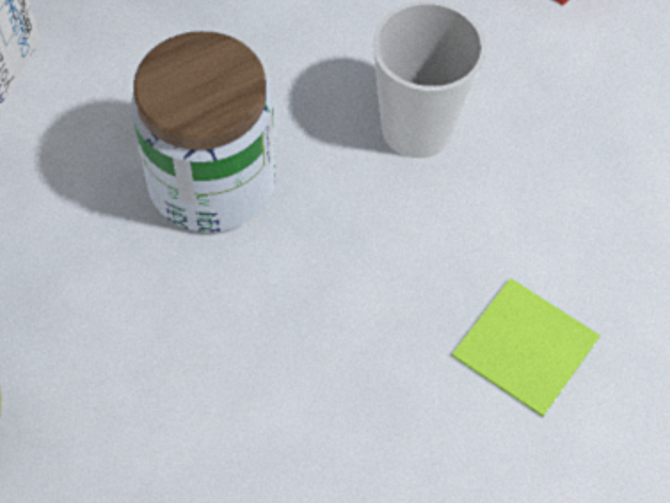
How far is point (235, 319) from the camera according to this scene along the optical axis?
0.737 meters

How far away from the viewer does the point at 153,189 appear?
744mm

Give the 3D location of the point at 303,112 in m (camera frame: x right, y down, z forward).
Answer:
(-0.021, -0.093, 0.810)

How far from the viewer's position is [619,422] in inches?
27.98

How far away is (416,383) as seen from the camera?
0.719m

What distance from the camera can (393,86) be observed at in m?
0.723

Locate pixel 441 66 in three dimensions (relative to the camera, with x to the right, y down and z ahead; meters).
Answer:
(0.069, -0.119, 0.782)

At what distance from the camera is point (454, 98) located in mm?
729

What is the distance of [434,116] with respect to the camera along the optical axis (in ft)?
2.435

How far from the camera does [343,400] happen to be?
2.339ft

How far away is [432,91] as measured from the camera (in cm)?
71.3
